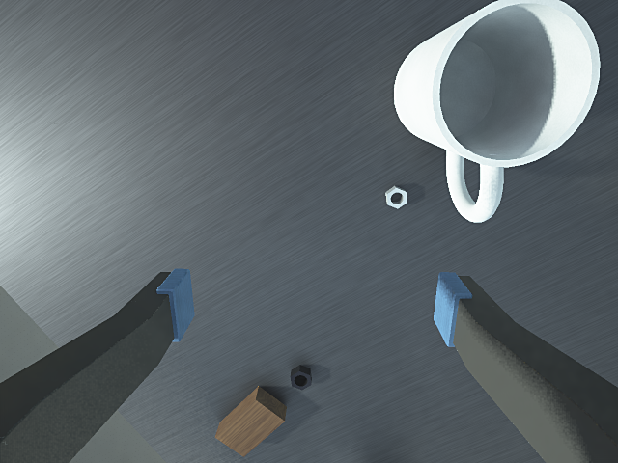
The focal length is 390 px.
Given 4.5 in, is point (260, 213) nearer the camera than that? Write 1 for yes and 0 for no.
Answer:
0
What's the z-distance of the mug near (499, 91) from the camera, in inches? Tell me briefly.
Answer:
The mug near (499, 91) appears at a camera distance of 9.4 in.
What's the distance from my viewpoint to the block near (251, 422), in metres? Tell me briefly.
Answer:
The camera sees the block near (251, 422) at a depth of 0.322 m.
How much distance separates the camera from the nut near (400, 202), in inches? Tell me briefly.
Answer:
The depth of the nut near (400, 202) is 10.6 in.
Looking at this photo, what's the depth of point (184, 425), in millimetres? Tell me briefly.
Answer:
The range from the camera to point (184, 425) is 347 mm.
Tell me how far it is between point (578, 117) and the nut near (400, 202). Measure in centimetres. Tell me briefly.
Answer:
The segment joining point (578, 117) and the nut near (400, 202) has a length of 12.2 cm.
